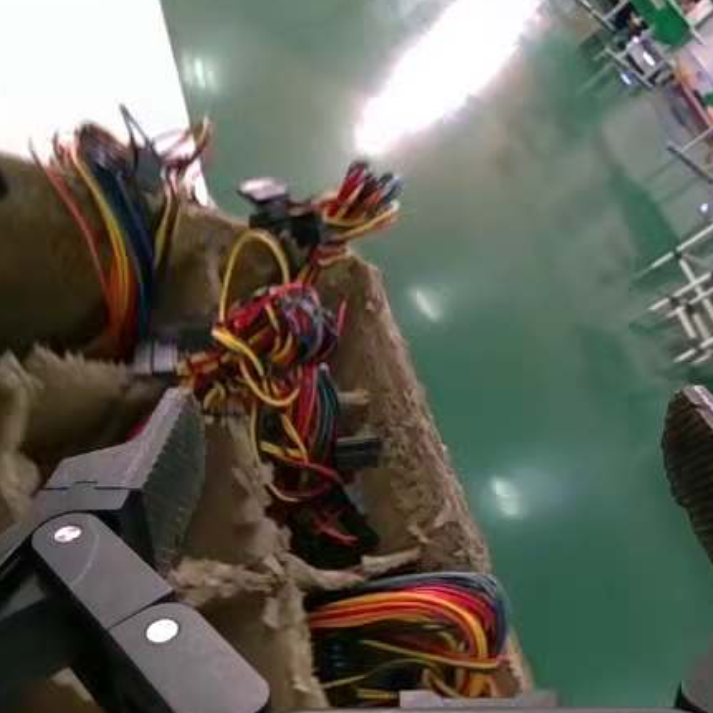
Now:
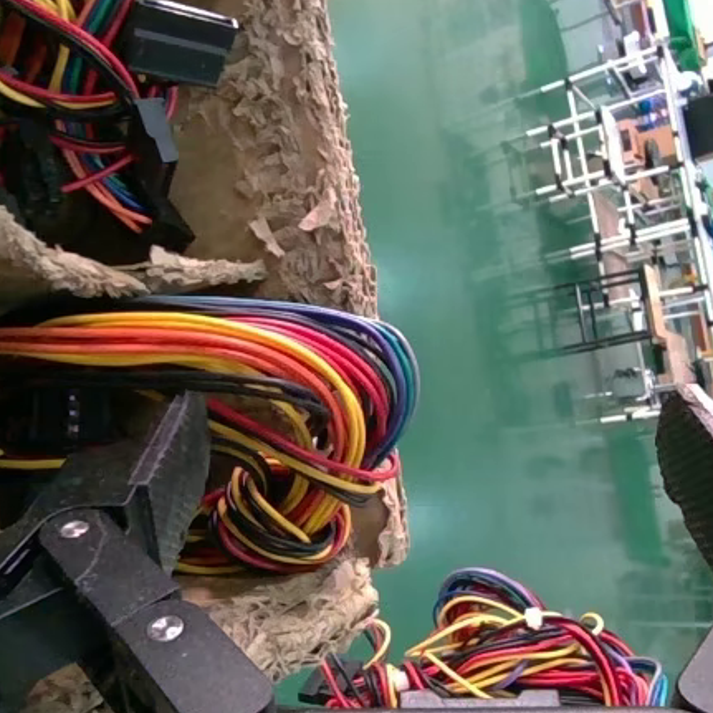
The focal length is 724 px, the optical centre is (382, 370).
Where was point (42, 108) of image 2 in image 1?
[300, 501]
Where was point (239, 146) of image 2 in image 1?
[394, 485]
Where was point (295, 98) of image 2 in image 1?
[418, 454]
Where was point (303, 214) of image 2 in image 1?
[435, 516]
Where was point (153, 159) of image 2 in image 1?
[354, 512]
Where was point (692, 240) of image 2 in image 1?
out of view
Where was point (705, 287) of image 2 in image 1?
out of view
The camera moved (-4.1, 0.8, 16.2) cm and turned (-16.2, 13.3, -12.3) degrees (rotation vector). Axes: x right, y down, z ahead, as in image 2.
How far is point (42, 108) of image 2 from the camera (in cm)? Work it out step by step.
In image 1: (300, 501)
Lens distortion: small
With the camera's turn undone = (300, 501) rotated by (16.2, -13.3, 12.3) degrees = (118, 256)
Parallax in y = 256 - 108 = 148 px
Pixels from centre = 256 - 370 = -114 px
Depth = (focal length × move down - pixels from centre × move ahead) / parallax = (724 × 0.8 - (-114) × 16.2) / 148 = (579.2 - (-1846.8)) / 148 = 2426 / 148 = 16.4 cm
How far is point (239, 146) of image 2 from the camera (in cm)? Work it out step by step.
In image 1: (394, 485)
Lens distortion: small
With the camera's turn undone = (394, 485) rotated by (16.2, -13.3, 12.3) degrees = (221, 261)
Parallax in y = 261 - 146 = 115 px
Pixels from centre = 261 - 370 = -109 px
Depth = (focal length × move down - pixels from centre × move ahead) / parallax = (724 × 0.8 - (-109) × 16.2) / 115 = (579.2 - (-1765.8)) / 115 = 2345 / 115 = 20.4 cm
